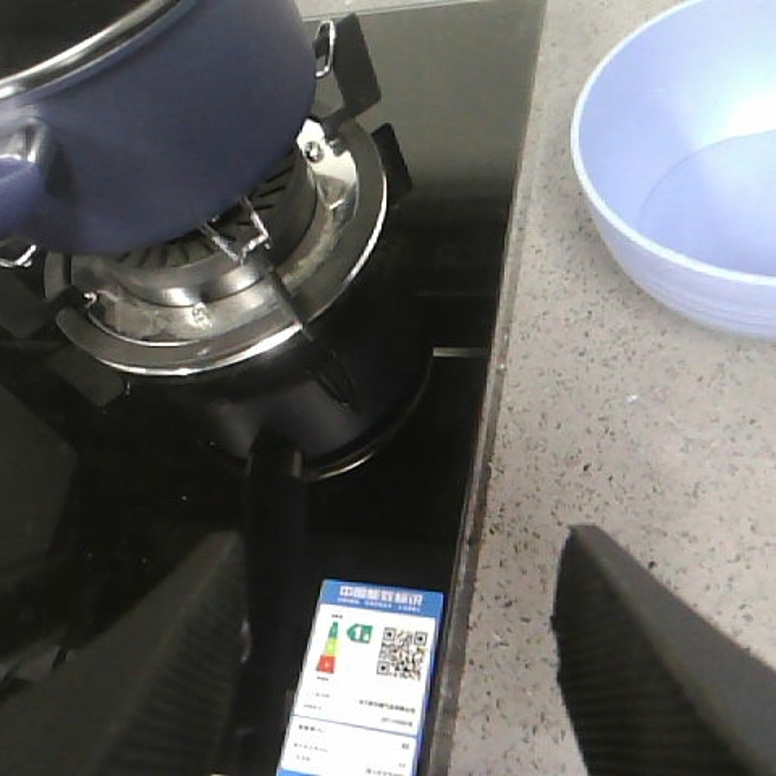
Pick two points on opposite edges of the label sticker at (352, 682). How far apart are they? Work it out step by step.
True size ≈ 4.5 cm
Edges: (301, 674), (427, 695)
Apparent size = sqrt((427 - 301)^2 + (695 - 674)^2) = 128 px
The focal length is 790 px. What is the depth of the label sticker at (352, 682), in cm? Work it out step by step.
Depth = focal length * true size / apparent size = 790 * 4.5 / 128 = 27.8 cm
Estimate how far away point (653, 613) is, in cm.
8.8
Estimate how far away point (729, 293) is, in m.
0.24
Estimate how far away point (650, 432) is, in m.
0.30
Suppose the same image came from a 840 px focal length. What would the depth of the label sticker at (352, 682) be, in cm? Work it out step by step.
Depth = focal length * true size / apparent size = 840 * 4.5 / 128 = 29.5 cm
